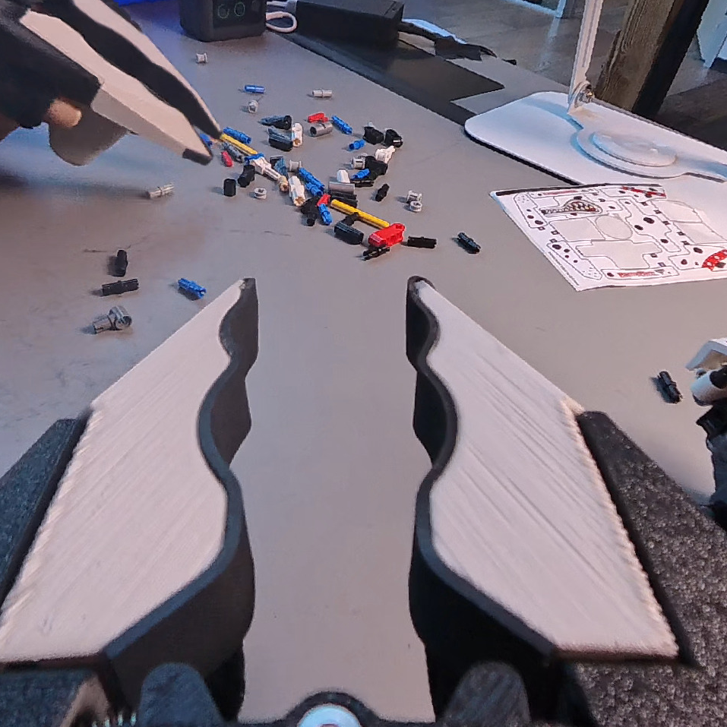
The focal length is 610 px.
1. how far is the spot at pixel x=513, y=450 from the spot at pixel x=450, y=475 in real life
Looks like 1.1 centimetres.
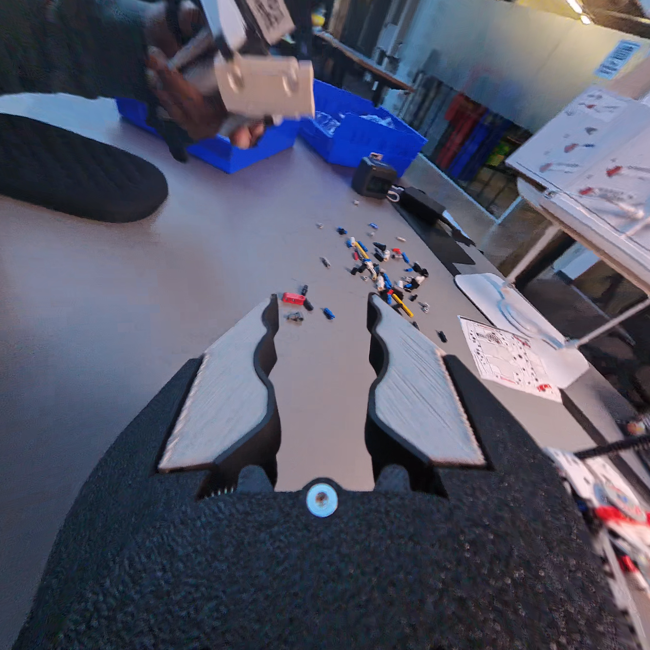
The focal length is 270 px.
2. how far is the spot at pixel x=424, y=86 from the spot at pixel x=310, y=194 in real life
Looks like 579.7 centimetres.
